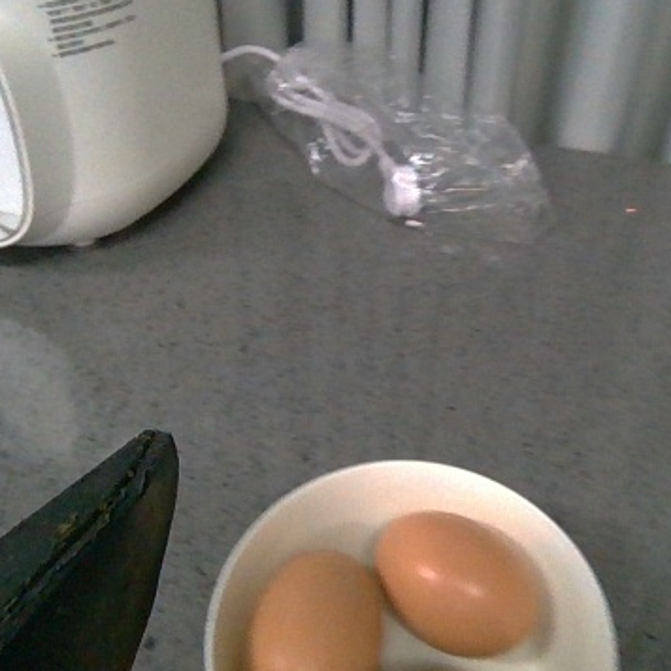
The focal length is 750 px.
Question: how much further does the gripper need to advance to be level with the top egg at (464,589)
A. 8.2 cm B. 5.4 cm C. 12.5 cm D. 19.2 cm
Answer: A.

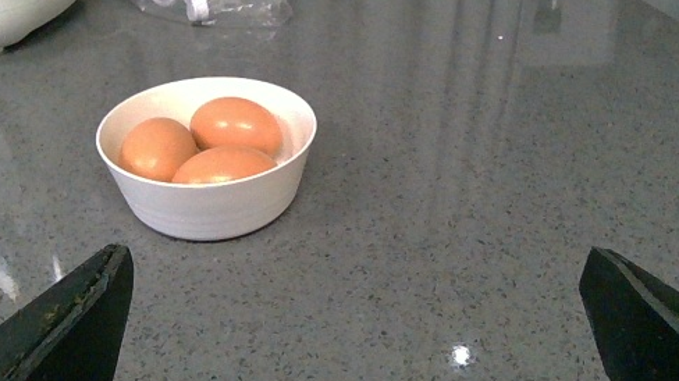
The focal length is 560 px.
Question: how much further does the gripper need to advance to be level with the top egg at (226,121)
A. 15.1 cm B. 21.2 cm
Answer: B.

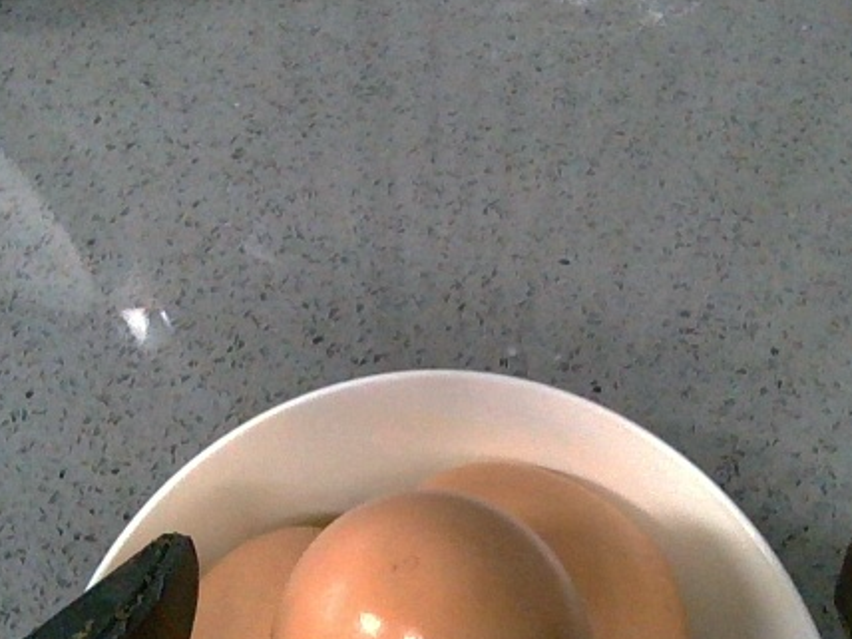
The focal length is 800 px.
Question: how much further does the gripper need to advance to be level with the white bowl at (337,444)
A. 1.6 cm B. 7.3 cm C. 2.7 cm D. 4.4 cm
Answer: D.

